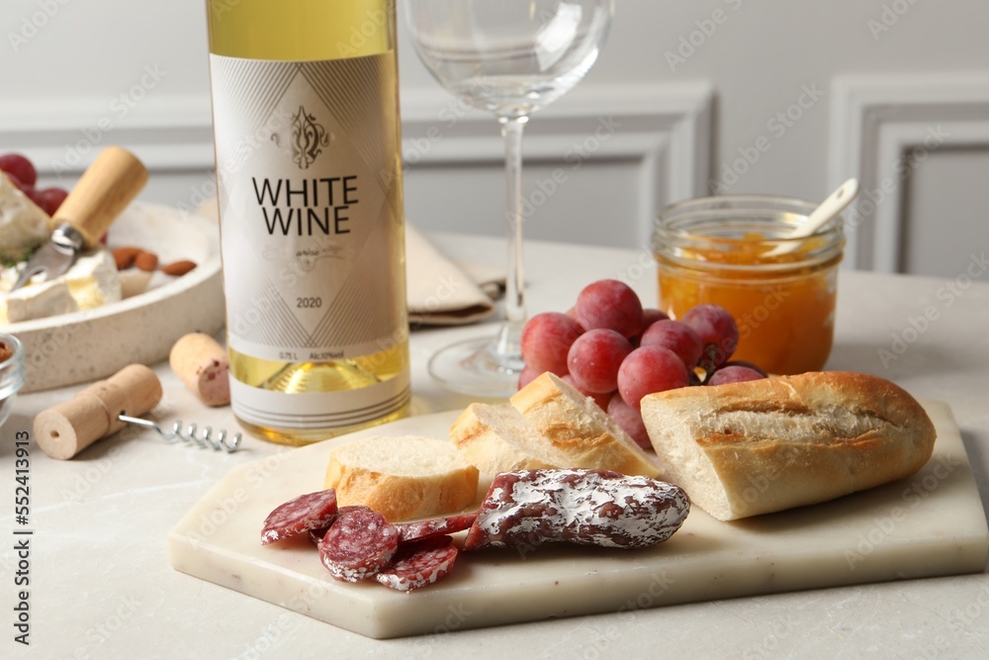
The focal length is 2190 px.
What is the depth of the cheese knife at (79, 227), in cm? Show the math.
Opposite edges: (127, 150), (14, 290)
True size across the line of sight ≈ 8.5 cm
Size in the image = √((127 − 14)² + (290 − 150)²) = 180 px
Distance = focal length × true size ÷ size in the image = 2190 × 8.5 ÷ 180 = 103.4 cm
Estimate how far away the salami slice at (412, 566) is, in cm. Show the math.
Opposite edges: (375, 576), (457, 552)
True size across the line of sight ≈ 2.9 cm
Size in the image = √((457 − 375)² + (576 − 552)²) = 85 px
Distance = focal length × true size ÷ size in the image = 2190 × 2.9 ÷ 85 = 74.7 cm
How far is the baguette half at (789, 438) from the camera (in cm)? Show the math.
Opposite edges: (659, 460), (926, 411)
True size across the line of sight ≈ 9.8 cm
Size in the image = √((926 − 659)² + (460 − 411)²) = 271 px
Distance = focal length × true size ÷ size in the image = 2190 × 9.8 ÷ 271 = 79.2 cm
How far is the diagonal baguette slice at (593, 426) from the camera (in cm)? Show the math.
Opposite edges: (545, 372), (656, 477)
True size across the line of sight ≈ 5.7 cm
Size in the image = √((656 − 545)² + (477 − 372)²) = 153 px
Distance = focal length × true size ÷ size in the image = 2190 × 5.7 ÷ 153 = 81.6 cm
